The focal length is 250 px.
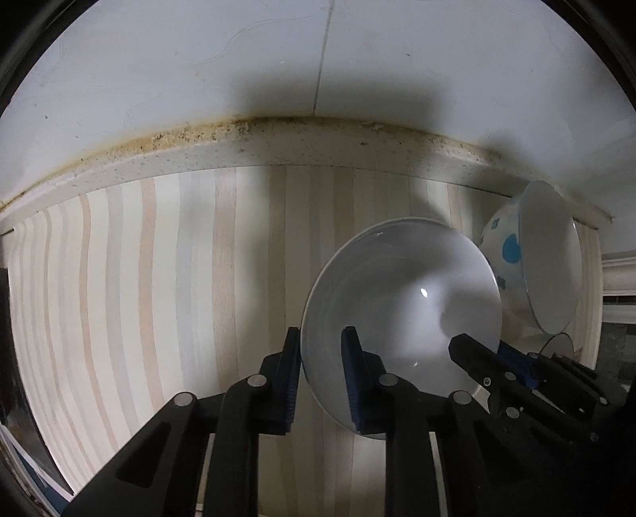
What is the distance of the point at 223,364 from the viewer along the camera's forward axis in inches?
6.03

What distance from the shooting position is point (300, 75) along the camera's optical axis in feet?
0.307

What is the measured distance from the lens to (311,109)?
0.404ft

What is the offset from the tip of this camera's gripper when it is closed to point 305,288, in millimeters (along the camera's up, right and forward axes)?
(22, -9, 33)

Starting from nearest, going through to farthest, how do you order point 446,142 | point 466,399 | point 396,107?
point 466,399 < point 396,107 < point 446,142

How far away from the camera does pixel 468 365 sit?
101 millimetres

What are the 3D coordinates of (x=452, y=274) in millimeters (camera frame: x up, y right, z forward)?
(-3, 77, 127)

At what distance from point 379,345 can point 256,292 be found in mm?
87

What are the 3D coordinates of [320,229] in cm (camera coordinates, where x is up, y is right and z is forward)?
(2.7, 0.0, 16.7)

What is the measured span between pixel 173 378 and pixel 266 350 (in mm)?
81

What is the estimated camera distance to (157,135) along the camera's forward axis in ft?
0.388

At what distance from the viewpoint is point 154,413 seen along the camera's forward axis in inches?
5.55

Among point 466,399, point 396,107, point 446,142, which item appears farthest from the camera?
point 446,142

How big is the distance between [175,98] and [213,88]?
24 millimetres

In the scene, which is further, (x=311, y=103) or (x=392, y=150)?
(x=392, y=150)

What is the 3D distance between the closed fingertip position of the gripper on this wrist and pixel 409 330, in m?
0.059

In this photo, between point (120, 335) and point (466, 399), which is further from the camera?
point (120, 335)

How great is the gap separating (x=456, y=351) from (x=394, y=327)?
44mm

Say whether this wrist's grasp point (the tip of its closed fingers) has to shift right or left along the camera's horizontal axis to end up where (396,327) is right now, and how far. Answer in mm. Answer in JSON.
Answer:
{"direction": "right", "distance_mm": 48}

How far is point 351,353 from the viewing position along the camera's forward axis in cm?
9.3

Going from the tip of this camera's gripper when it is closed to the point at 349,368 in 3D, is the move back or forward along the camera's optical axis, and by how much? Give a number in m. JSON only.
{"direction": "back", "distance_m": 0.042}

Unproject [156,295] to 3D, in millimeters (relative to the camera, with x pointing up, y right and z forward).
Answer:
(-20, -120, 150)

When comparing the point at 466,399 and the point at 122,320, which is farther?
the point at 122,320

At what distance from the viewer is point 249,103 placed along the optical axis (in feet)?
0.367

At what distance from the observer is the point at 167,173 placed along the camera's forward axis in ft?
0.507

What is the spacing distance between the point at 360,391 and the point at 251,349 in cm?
10.5

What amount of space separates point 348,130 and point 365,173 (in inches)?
1.79
